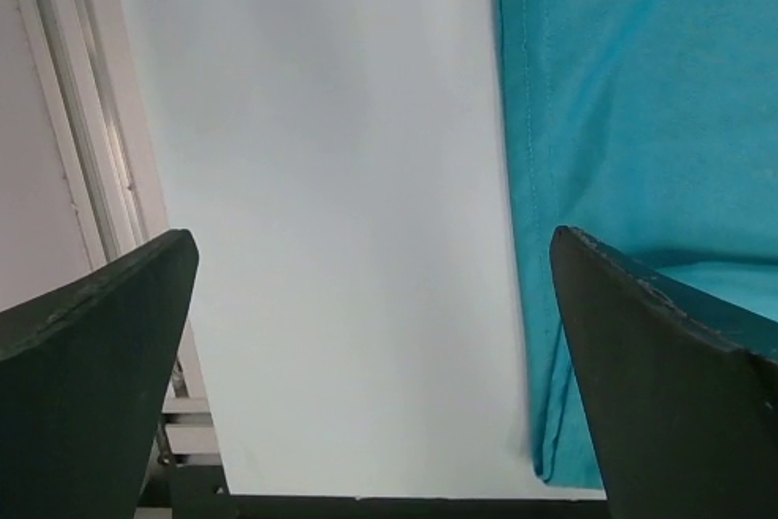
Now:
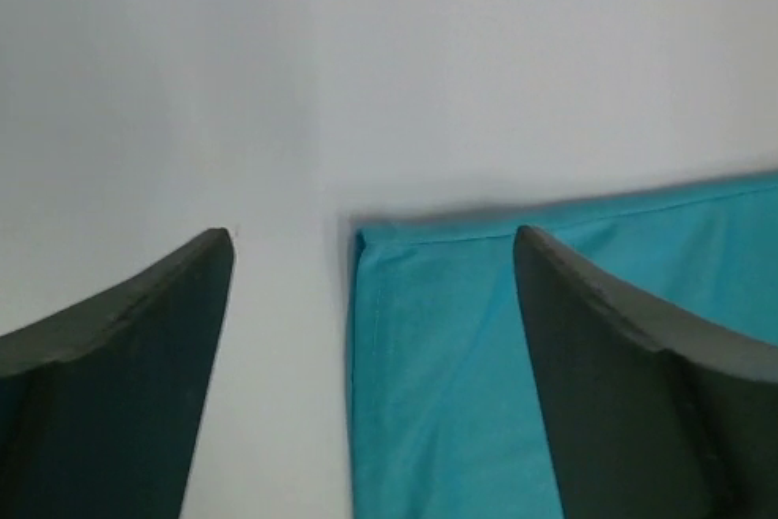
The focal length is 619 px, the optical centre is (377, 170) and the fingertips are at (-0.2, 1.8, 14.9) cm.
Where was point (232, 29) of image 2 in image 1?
out of view
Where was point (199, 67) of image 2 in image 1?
out of view
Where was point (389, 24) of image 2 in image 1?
out of view
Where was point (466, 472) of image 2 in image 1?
[655, 139]
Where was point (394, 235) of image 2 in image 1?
out of view
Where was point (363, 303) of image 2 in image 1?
out of view
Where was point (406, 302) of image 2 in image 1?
out of view
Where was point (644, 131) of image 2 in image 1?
out of view
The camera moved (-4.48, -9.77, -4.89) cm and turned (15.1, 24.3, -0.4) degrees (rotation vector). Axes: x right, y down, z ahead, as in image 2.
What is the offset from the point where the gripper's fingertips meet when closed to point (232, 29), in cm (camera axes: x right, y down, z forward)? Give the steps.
Same point in image 1: out of view, so can't triangulate
Depth ≈ 26.2 cm
Right of the camera = (x - centre x) * depth / focal length = (232 - 377) * 26.2 / 619 = -6.1 cm
Down from the camera = (y - centre y) * depth / focal length = (29 - 170) * 26.2 / 619 = -6.0 cm
From the fingertips = (right, down, depth) - fingertips = (-6.1, -6.0, 26.2) - (-0.2, 1.8, 14.9) = (-5.9, -7.8, 11.3) cm
Between the fingers? no
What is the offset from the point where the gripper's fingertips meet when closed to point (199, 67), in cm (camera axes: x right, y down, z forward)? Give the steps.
Same point in image 1: out of view, so can't triangulate
Depth ≈ 25.9 cm
Right of the camera = (x - centre x) * depth / focal length = (199 - 377) * 25.9 / 619 = -7.4 cm
Down from the camera = (y - centre y) * depth / focal length = (67 - 170) * 25.9 / 619 = -4.3 cm
From the fingertips = (right, down, depth) - fingertips = (-7.4, -4.3, 25.9) - (-0.2, 1.8, 14.9) = (-7.2, -6.1, 11.0) cm
Between the fingers? no
